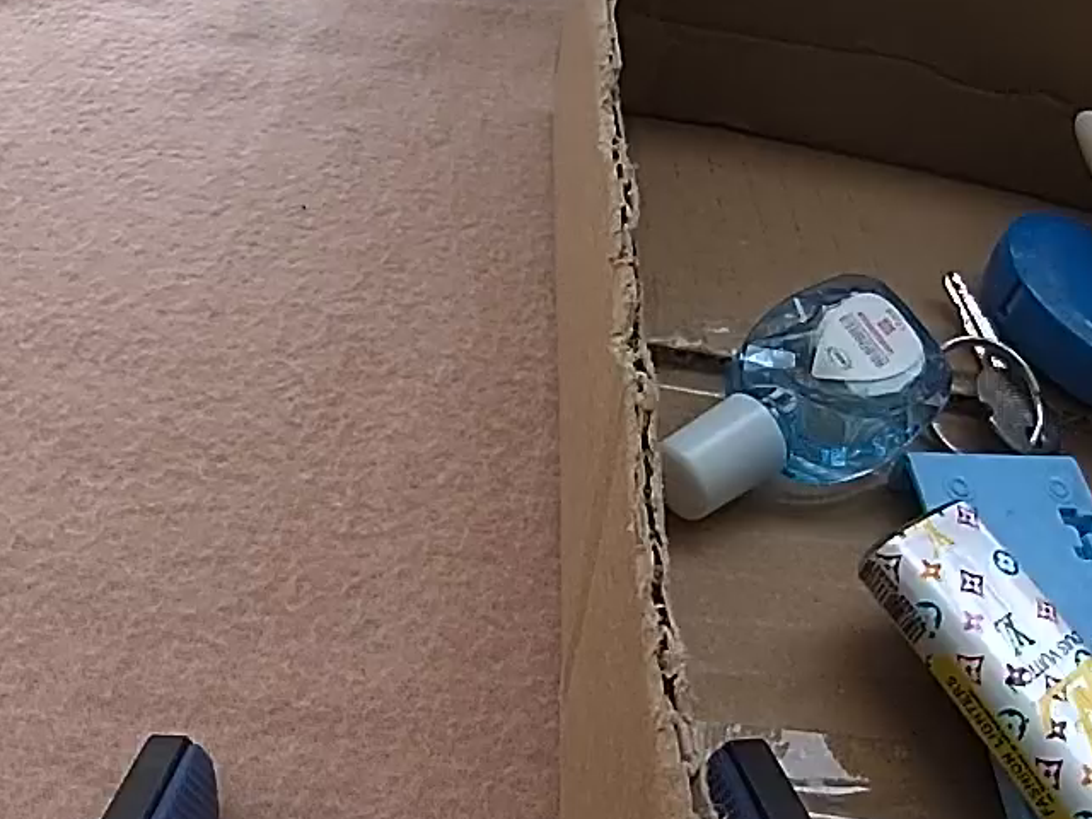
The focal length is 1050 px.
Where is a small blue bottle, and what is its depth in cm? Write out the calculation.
Pixel: (842, 374)
Endpoints: (734, 358), (871, 479)
Size in the image = √((871 − 734)² + (479 − 358)²) = 183 px
True size ≈ 2.9 cm
Distance = focal length × true size / size in the image = 1050 × 2.9 / 183 = 16.6 cm
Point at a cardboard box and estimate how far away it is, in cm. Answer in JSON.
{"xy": [804, 82], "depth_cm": 21.5}
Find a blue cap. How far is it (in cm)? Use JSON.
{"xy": [1068, 297], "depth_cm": 17.4}
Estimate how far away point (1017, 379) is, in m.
0.175
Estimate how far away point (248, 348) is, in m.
0.171
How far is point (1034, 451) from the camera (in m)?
0.168
